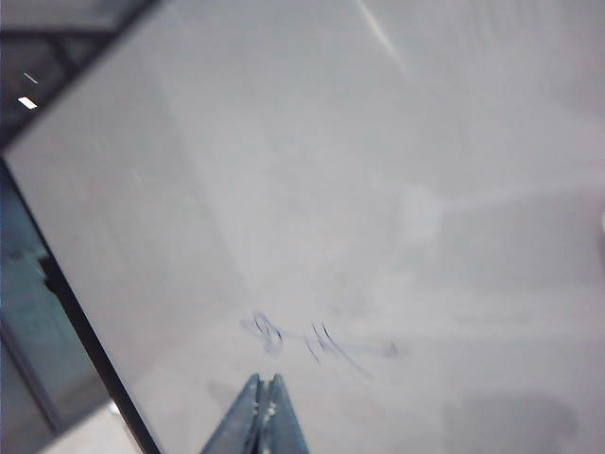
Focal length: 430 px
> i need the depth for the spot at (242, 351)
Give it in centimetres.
52.2
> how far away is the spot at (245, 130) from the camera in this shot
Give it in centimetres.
42.0
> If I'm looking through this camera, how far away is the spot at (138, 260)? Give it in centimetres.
58.7
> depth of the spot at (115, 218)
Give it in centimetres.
58.5
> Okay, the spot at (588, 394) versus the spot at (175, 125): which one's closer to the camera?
spot at (588, 394)
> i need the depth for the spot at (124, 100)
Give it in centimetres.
50.6
